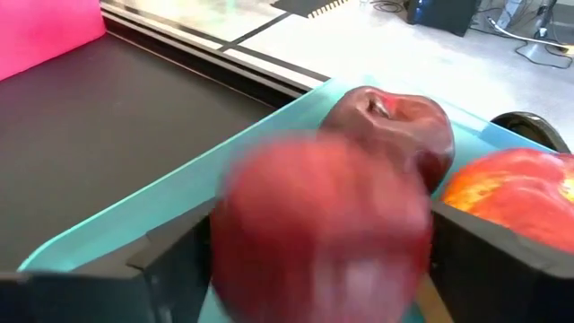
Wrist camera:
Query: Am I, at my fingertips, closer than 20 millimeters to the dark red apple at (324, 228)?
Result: No
